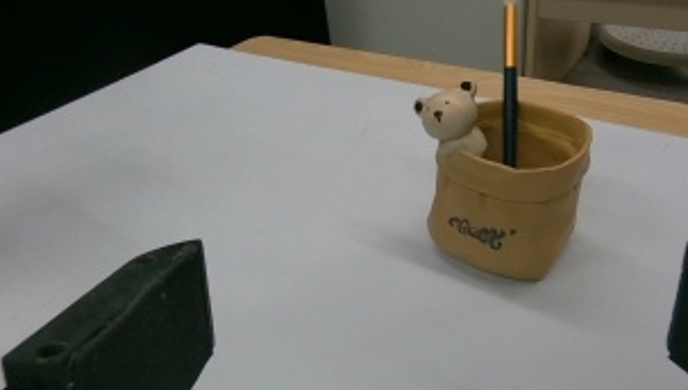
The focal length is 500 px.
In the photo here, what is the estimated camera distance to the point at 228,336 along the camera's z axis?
0.271 m

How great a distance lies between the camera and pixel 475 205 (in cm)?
24.5

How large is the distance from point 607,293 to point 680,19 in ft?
4.202

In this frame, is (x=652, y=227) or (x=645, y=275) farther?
(x=652, y=227)

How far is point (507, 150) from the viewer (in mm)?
260

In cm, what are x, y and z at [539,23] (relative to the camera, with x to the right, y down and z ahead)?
(58.2, -51.0, 144.5)

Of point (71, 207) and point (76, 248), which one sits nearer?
point (76, 248)

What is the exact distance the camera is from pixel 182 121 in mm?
508

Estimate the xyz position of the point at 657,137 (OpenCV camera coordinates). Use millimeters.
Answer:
(235, -44, 349)

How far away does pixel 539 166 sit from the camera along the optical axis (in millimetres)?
273

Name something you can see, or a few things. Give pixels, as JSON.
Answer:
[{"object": "slim brush", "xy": [509, 62]}]

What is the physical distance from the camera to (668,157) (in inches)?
12.91

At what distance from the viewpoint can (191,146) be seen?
0.460m

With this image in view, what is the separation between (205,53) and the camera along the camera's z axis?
2.174ft

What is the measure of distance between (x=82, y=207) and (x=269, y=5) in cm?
146.6

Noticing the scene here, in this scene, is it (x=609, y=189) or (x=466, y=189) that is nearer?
(x=466, y=189)

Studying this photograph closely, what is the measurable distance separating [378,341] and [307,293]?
0.056 m
